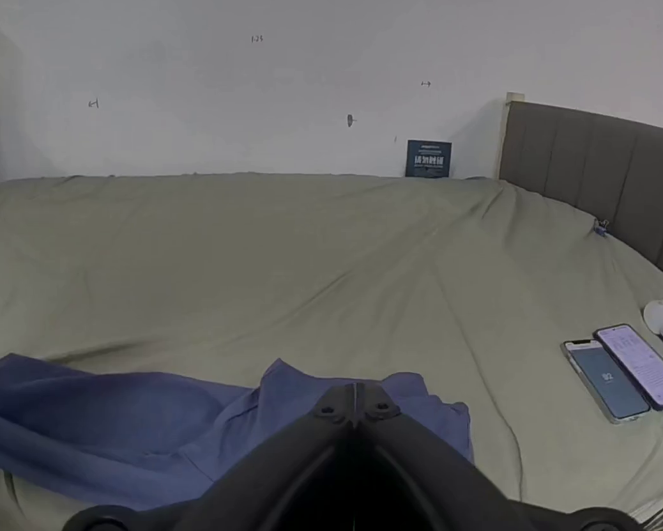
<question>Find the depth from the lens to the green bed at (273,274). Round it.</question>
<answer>57 cm</answer>
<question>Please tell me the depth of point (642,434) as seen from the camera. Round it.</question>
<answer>27 cm</answer>
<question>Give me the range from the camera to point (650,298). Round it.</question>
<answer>47 cm</answer>
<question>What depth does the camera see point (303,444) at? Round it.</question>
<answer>8 cm</answer>
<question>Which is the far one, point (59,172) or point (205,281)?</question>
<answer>Point (59,172)</answer>
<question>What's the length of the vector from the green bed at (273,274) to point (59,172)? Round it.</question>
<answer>126 cm</answer>
